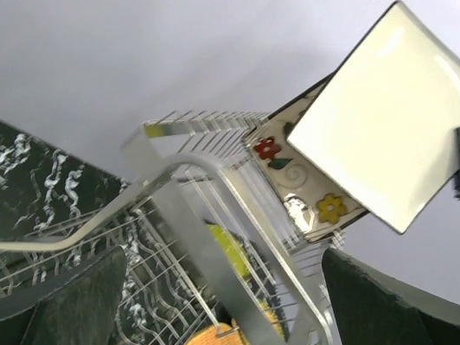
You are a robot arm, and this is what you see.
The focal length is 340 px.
the cream square plate @ (378, 127) lateral displacement	0.20 m to the right
